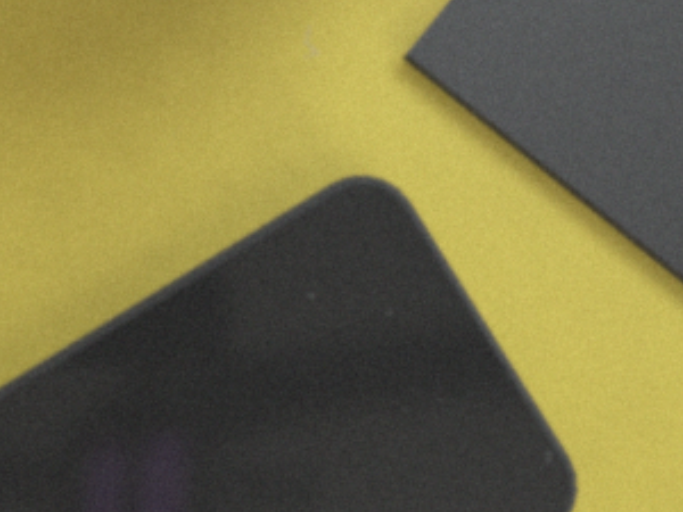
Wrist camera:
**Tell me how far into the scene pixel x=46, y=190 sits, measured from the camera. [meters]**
0.164 meters

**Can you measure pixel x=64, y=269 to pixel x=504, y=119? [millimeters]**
89 millimeters

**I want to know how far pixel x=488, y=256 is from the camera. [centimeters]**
18.3 centimeters

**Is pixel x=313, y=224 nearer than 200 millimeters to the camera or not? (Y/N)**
Y

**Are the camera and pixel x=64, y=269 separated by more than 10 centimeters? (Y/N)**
Y

